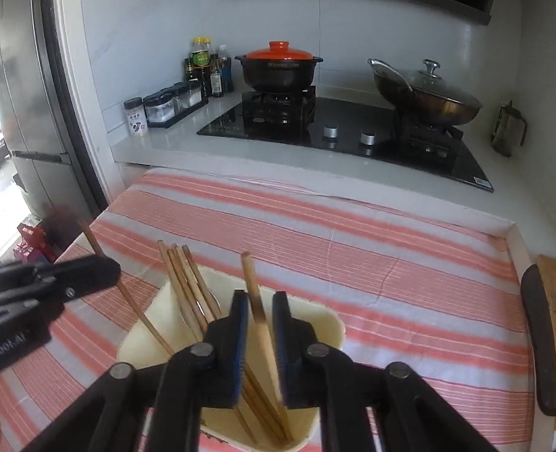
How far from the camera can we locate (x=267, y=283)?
37.3cm

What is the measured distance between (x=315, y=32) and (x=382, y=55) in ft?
0.824

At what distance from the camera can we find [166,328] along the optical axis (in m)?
0.219

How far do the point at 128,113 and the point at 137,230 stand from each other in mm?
386

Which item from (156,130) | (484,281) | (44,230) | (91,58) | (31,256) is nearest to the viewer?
(484,281)

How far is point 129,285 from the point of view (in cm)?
35.6

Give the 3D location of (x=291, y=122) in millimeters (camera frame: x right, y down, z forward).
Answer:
(39, -277, 676)

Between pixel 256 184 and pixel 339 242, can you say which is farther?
pixel 256 184

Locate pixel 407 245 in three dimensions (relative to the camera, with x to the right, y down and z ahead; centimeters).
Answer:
(22.6, 3.4, 42.5)

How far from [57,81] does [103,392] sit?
0.760 metres

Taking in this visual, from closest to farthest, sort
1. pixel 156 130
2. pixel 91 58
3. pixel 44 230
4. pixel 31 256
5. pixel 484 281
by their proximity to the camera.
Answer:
pixel 484 281, pixel 91 58, pixel 156 130, pixel 31 256, pixel 44 230

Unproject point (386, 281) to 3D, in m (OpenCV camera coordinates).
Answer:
(0.164, 0.083, 0.372)

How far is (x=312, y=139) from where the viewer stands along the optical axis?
595mm

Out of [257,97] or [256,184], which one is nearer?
[256,184]

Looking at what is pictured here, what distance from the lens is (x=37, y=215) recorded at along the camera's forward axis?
1.169m

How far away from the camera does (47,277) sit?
0.340 ft

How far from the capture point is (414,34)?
25.70 inches

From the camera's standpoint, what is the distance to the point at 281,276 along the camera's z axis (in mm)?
382

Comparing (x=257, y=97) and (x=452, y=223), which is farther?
(x=257, y=97)

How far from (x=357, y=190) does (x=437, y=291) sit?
24.1cm

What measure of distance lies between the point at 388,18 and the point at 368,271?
86.3 cm

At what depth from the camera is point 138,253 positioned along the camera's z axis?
16.01 inches

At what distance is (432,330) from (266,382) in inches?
9.38
